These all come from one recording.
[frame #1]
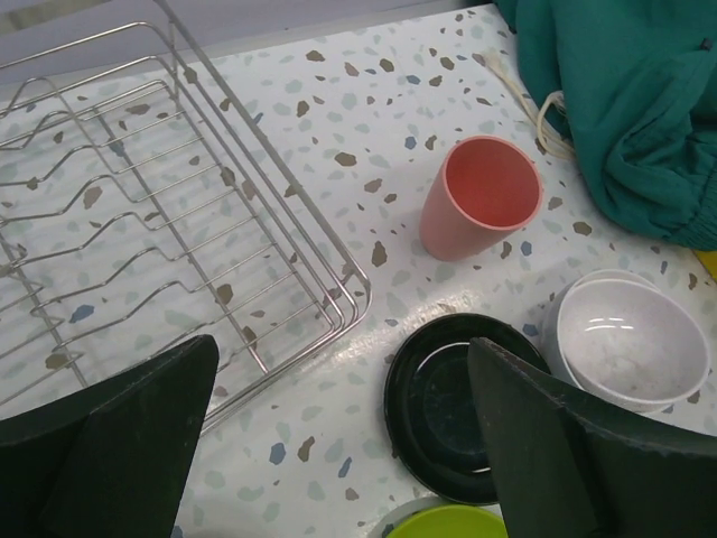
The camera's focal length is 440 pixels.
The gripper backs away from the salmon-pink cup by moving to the left.
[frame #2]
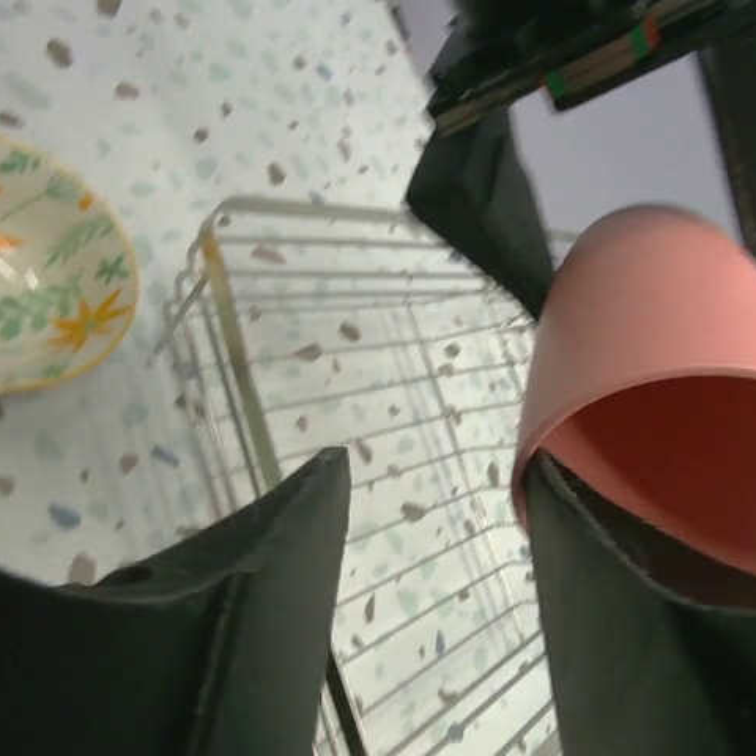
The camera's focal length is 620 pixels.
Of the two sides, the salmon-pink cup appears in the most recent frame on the right.
